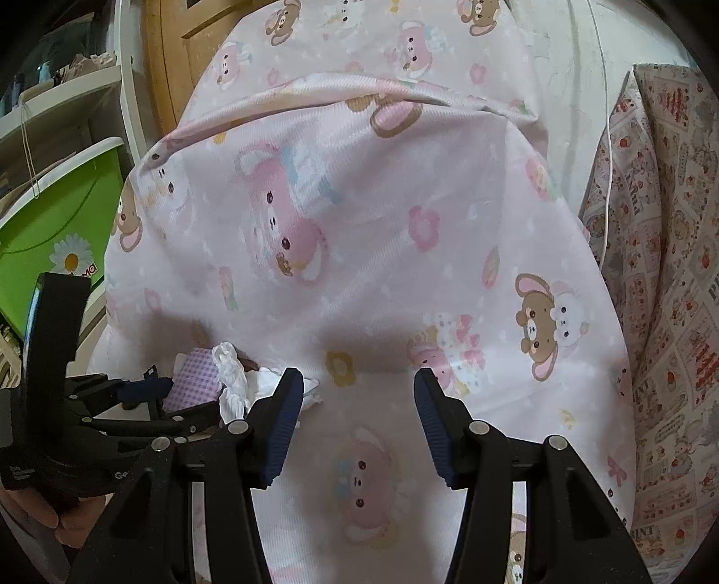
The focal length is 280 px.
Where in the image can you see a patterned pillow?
[664, 270]

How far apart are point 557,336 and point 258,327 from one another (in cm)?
25.1

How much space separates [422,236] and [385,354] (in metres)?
0.102

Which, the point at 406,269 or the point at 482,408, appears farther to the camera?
the point at 482,408

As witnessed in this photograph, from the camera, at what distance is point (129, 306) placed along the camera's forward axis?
21.6 cm

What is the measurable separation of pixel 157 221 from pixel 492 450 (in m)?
0.253

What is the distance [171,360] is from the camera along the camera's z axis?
246 mm

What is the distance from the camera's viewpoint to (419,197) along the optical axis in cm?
13.6

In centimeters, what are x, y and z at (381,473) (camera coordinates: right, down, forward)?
(1.5, 11.7, 16.3)

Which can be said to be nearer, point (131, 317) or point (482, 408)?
point (482, 408)

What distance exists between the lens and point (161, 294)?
221mm

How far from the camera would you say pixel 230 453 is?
0.063 m

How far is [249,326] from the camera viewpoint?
208mm

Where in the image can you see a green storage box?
(49, 216)

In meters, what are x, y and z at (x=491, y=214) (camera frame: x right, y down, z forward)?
(0.080, -0.053, 0.148)

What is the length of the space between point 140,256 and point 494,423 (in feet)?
1.126

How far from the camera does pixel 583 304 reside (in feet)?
0.563

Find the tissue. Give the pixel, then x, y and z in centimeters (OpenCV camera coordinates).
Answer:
(233, 377), at (-9.4, 5.6, 18.7)

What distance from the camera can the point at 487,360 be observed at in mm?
214

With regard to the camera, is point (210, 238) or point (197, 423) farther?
point (210, 238)
